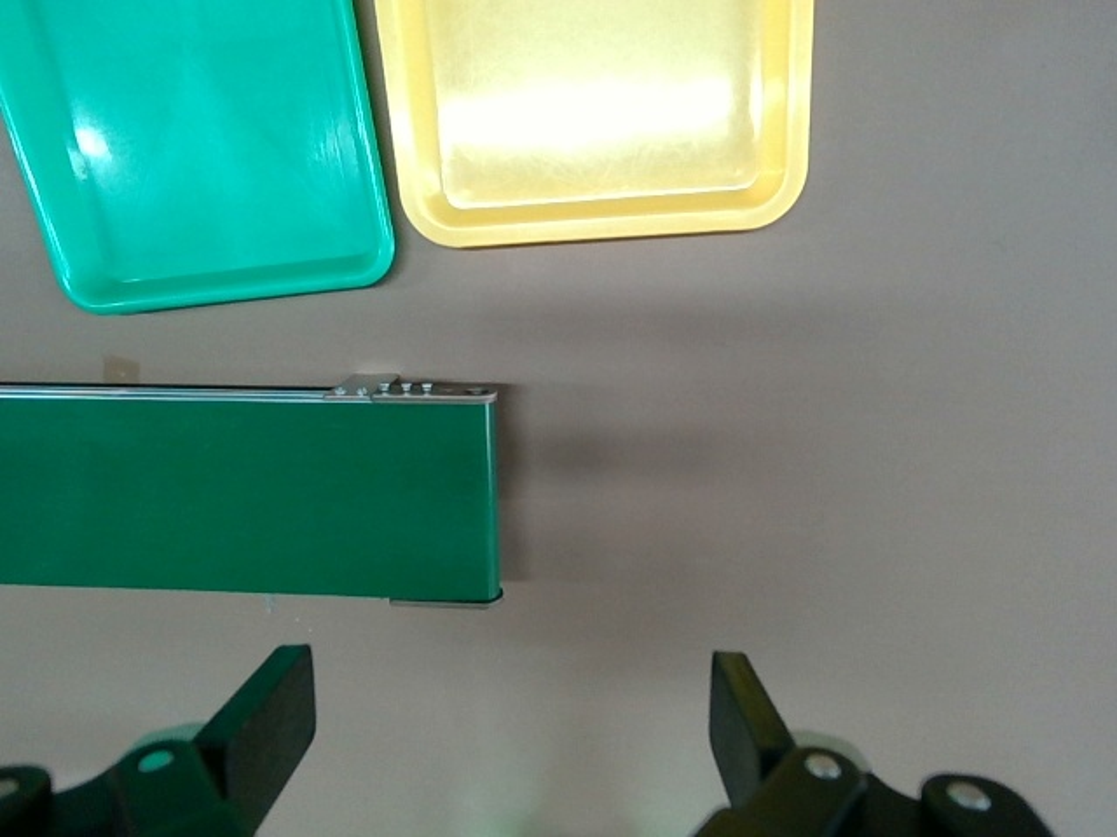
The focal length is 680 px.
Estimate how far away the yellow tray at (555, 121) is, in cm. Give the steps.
True size ≈ 26.5 cm
Edges: (391, 123), (807, 123)
Size in pixels = 807 - 391 = 416 px
Distance = focal length × true size / size in pixels = 680 × 26.5 / 416 = 43.3 cm
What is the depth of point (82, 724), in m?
0.643
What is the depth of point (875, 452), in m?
0.509
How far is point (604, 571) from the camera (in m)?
0.554
